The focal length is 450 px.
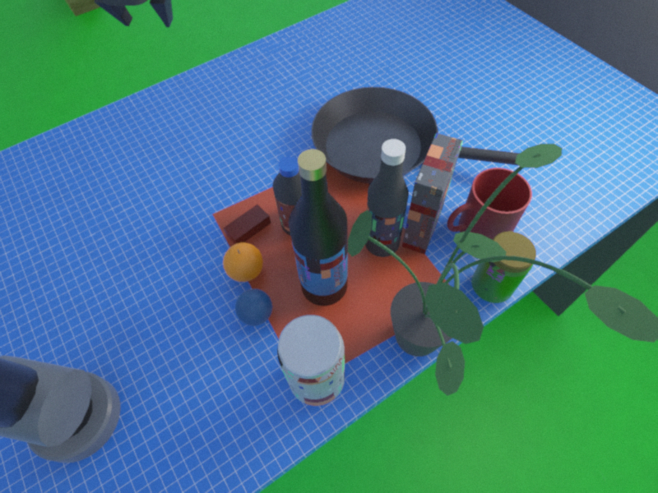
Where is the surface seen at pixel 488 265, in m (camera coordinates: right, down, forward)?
(0.228, 0.028, 0.648)

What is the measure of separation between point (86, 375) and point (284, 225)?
1.201 feet

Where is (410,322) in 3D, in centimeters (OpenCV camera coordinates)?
(10.9, 10.3, 61.1)

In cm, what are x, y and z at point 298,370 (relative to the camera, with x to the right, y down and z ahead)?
(-3.5, 14.2, 52.0)

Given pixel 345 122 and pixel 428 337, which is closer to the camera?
pixel 428 337

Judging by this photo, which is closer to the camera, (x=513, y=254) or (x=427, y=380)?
(x=513, y=254)

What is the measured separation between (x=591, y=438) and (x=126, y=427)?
1.37 m

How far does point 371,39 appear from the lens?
1.07 meters

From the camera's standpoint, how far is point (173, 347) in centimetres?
69.6

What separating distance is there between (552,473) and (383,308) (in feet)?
3.40

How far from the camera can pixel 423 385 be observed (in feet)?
4.91

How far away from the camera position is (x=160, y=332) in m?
0.71

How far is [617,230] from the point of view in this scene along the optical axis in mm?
1202

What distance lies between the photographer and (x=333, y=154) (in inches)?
34.71

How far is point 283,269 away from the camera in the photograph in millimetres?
759

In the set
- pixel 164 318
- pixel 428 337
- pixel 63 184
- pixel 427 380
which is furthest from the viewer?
pixel 427 380

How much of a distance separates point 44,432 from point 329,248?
38.6 centimetres

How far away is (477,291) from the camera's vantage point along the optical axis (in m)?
0.71

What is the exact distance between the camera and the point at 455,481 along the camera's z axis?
4.422ft

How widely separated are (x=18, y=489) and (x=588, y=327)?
64.61 inches

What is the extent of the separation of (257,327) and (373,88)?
0.54m

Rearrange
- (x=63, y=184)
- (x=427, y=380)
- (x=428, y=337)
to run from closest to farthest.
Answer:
(x=428, y=337), (x=63, y=184), (x=427, y=380)
